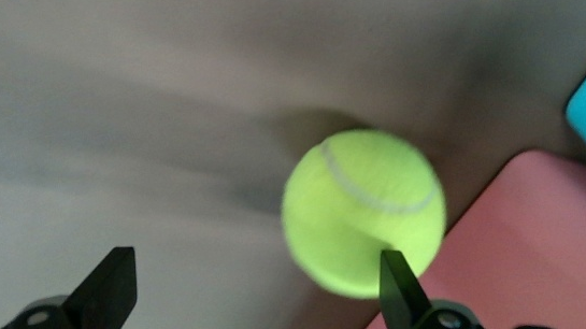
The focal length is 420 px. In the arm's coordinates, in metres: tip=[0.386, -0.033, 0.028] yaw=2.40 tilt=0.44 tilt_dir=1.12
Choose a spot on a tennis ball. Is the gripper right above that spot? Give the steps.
Tennis ball: at (363, 196)
Going straight down, the gripper lands at: (258, 233)
Error right in the picture: about 0.034 m
Error up in the picture: about 0.040 m
Picture right, in the arm's axes = (cos(yaw), sin(yaw)) = (cos(2.40), sin(2.40)) = (-0.737, 0.675)
Picture up, in the arm's axes = (-sin(yaw), cos(yaw)) = (-0.675, -0.737)
Move = error right * picture right + error up * picture up = 0.034 * (-0.737, 0.675) + 0.040 * (-0.675, -0.737) = (-0.052, -0.007) m
New position = tip + move = (0.386, -0.033) + (-0.052, -0.007) = (0.334, -0.040) m
Distance to move = sqrt((-0.052)^2 + (-0.007)^2) = 0.052 m
Lined up (within 0.02 m)? 0.052 >= 0.02, so no
